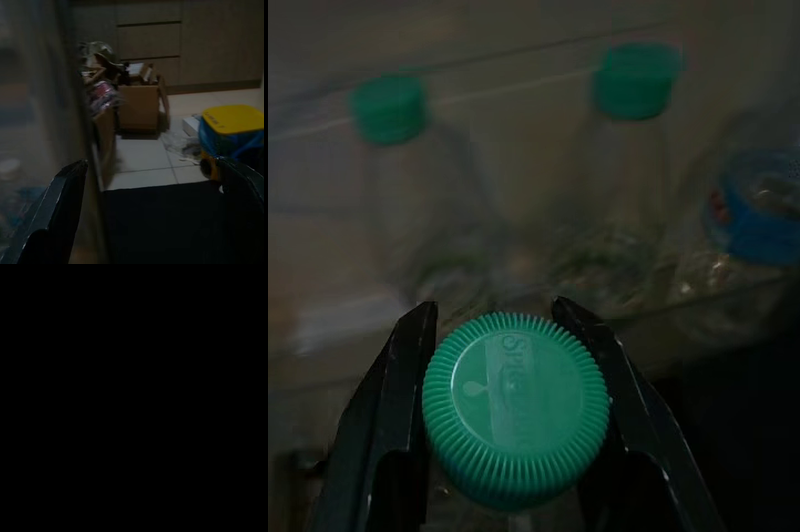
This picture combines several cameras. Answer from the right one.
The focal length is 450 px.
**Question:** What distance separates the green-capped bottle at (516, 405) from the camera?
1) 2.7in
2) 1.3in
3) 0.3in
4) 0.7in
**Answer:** 1

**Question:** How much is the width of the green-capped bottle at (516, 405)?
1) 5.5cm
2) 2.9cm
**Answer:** 2

